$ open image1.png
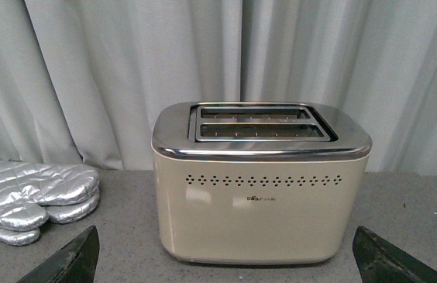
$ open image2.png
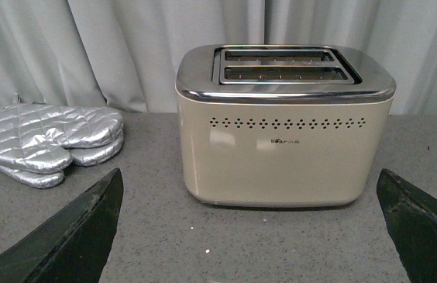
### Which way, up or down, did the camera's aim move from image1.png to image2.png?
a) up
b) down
b

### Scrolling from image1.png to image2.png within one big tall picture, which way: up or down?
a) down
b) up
a

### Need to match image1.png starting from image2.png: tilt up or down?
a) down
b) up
b

